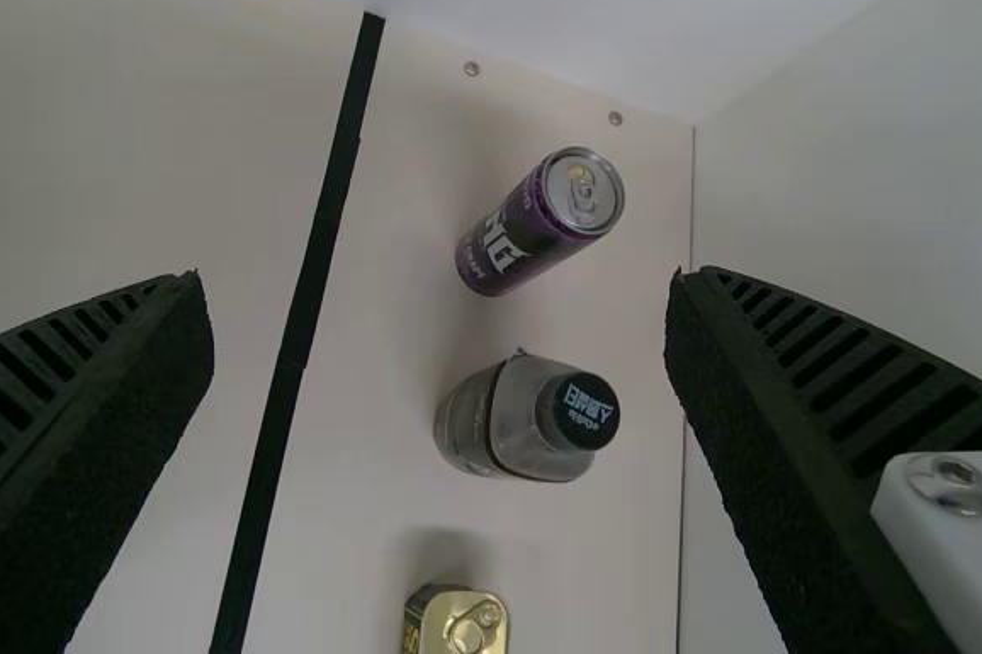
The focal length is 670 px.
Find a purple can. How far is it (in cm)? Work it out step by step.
Pixel: (537, 221)
Endpoints: (509, 193), (569, 256)
Apparent span = √((569 - 509)² + (256 - 193)²) = 87 px
Real span ≈ 5.3 cm
Distance from the camera = focal length · real span / apparent span = 670 · 5.3 / 87 = 40.8 cm
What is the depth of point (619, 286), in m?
0.55
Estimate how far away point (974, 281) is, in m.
0.35
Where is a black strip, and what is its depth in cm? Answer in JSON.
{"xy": [308, 298], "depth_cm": 46.1}
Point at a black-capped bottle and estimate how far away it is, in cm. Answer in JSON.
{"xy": [529, 418], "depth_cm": 34.3}
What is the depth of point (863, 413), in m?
0.08
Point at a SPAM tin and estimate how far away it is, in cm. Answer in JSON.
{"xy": [454, 622], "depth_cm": 38.7}
